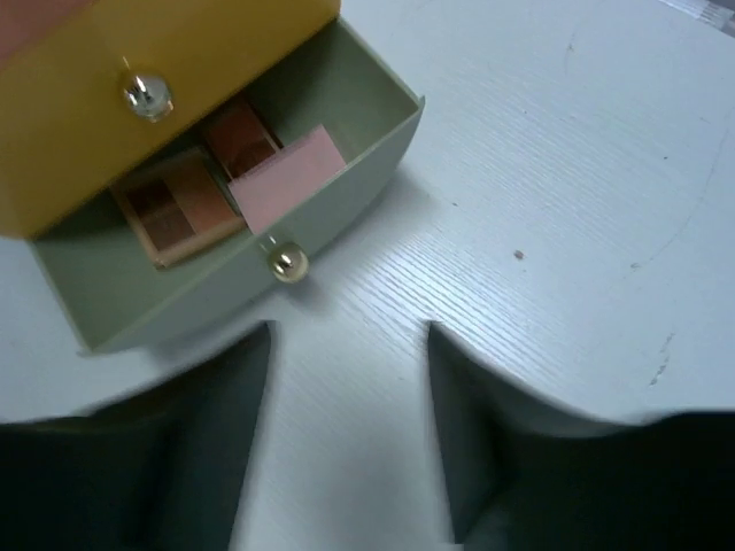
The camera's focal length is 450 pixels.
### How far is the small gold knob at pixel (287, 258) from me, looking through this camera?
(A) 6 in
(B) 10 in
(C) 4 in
B

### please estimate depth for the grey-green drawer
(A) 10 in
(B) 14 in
A

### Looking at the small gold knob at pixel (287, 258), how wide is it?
1 in

